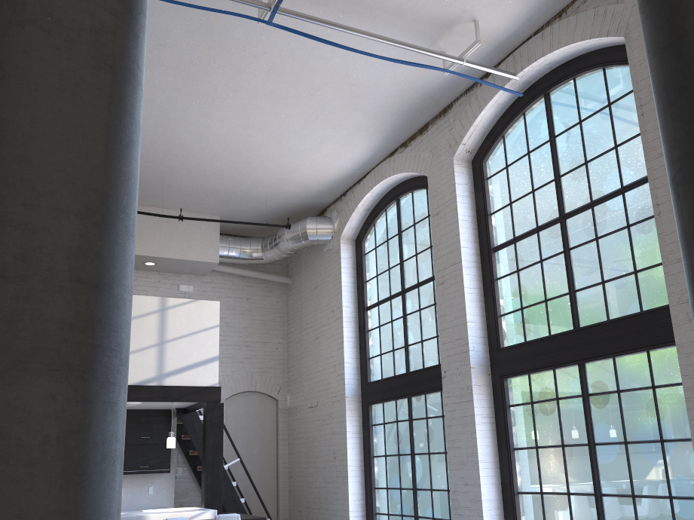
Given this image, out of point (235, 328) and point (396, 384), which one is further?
point (235, 328)

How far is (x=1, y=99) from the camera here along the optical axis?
1638 millimetres

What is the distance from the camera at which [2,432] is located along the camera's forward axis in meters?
1.42

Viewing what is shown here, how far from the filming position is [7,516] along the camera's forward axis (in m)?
1.38

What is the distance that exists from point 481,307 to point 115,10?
19.4ft

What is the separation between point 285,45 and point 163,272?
18.7ft

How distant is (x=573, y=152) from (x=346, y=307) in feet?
14.9

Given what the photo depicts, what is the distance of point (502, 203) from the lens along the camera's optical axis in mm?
7290

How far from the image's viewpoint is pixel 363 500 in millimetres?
9242

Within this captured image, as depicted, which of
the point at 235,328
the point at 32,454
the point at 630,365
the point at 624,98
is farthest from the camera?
the point at 235,328

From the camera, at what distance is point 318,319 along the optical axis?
10720 millimetres

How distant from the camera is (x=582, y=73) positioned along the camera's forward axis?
250 inches

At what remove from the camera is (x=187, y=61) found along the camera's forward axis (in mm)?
6905

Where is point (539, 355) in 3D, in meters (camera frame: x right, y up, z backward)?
(1.87, -0.93, -6.44)

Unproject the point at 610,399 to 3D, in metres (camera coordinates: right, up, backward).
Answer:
(2.27, -1.19, -5.68)

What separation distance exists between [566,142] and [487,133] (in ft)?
3.99

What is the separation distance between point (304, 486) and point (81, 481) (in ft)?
31.5

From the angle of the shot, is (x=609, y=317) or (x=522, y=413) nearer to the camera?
(x=609, y=317)

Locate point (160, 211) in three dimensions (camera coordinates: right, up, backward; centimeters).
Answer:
(-295, 77, -1067)

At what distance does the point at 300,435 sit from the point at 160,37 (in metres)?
6.76

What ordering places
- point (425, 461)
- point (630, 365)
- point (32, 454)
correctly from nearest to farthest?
point (32, 454) → point (630, 365) → point (425, 461)

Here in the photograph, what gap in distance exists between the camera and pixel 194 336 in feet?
27.6
